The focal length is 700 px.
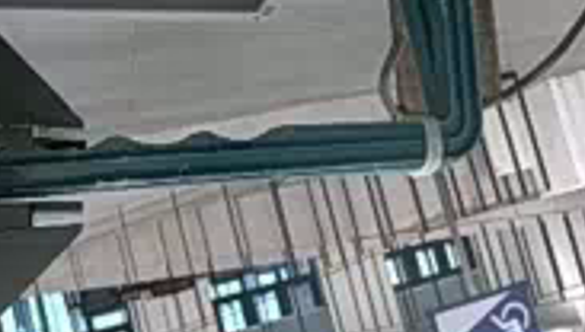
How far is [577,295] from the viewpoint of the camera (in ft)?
22.514

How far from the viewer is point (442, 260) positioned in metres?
7.949

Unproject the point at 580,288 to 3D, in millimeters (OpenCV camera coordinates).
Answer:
(2962, 1273, 6856)

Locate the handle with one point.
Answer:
[276,145]

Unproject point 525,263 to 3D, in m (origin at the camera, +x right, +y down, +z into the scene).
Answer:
(2.381, 0.999, 6.860)

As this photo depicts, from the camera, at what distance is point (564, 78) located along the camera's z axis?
5085 millimetres

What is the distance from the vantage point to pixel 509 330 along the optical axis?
383.4 centimetres

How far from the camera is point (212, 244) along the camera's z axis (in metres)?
4.863

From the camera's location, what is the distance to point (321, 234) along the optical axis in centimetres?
508.5

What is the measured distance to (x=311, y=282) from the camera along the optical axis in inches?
313.88

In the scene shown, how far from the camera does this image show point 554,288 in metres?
6.891
